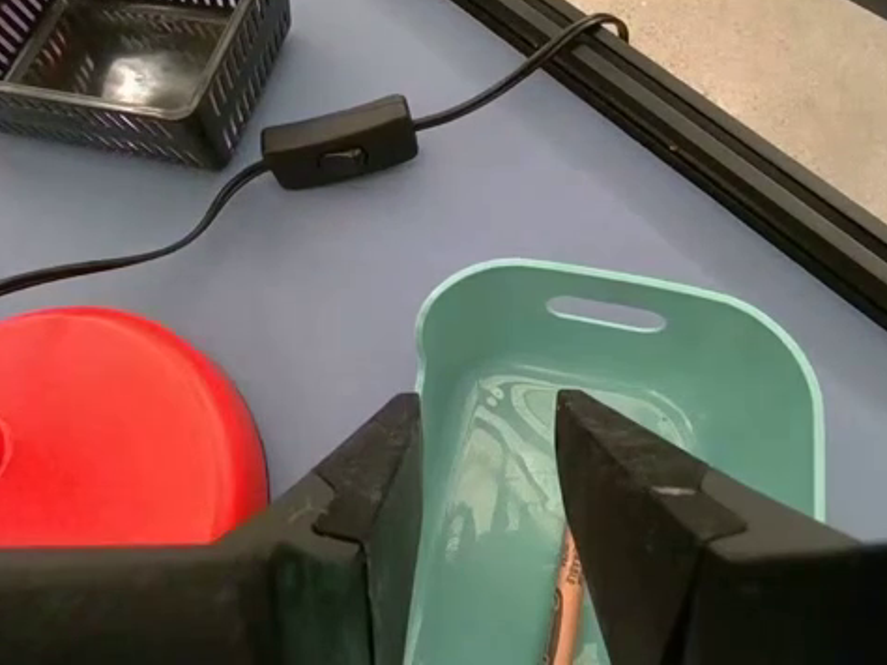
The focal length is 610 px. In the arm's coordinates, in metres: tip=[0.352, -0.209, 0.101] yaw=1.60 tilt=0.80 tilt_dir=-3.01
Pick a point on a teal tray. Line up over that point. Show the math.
Teal tray: at (698, 368)
Going straight down, the gripper lands at: (496, 513)
Error right in the picture ≈ 0.064 m
Error up in the picture ≈ 0.038 m
Picture right, in the arm's axes = (cos(yaw), sin(yaw)) = (cos(1.60), sin(1.60)) = (-0.029, 1.000)
Picture up, in the arm's axes = (-sin(yaw), cos(yaw)) = (-1.000, -0.029)
Move = error right × picture right + error up × picture up = 0.064 × (-0.029, 1.000) + 0.038 × (-1.000, -0.029) = (-0.040, 0.063) m
New position = tip + move = (0.352, -0.209) + (-0.040, 0.063) = (0.312, -0.146) m
Length of the move = √((-0.040)² + 0.063²) = 0.075 m
Lined up already (within 0.02 m)? 0.075 ≥ 0.02, so no
